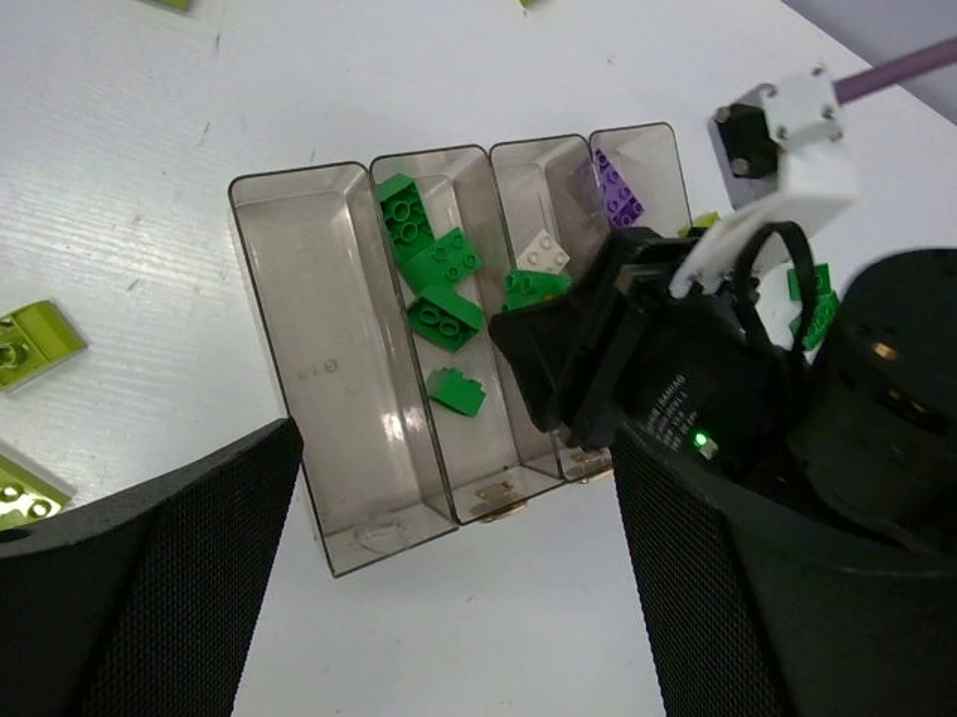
If the wrist camera rolled 180 degrees about its lens axis, on which side of the green brick seen at column 38, row 336 would the white lego seen at column 543, row 254 appear, right or left?
left
If the green brick seen at column 38, row 336 were pushed straight toward the dark green lego seen at column 443, row 317, which way would it move from the camera's view, left or right?
right
Would nudging the dark green lego seen at column 443, row 317 leftward in the camera's view give it more room from the purple brick seen at column 622, row 208?
yes
Should an alarm that triggers when the white lego seen at column 543, row 254 is right of the gripper in the camera view stay silent?
no
